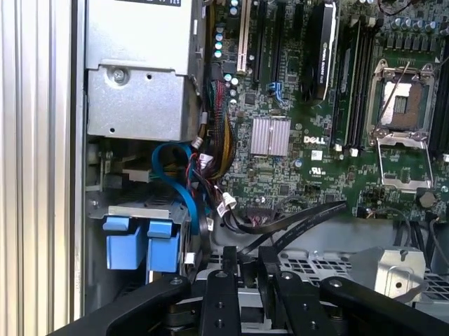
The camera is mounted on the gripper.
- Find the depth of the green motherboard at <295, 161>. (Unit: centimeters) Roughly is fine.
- That's 33 centimeters.
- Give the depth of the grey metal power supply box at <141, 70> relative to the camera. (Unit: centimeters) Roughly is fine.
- 18 centimeters, roughly.
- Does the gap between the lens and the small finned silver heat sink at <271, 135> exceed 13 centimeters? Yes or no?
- Yes.
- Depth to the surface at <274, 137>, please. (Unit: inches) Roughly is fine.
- It's 13 inches away.
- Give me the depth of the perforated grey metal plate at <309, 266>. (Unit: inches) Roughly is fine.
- The camera is 13 inches from the perforated grey metal plate at <309, 266>.
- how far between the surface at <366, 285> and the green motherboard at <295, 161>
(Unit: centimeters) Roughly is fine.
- It comes to 15 centimeters.
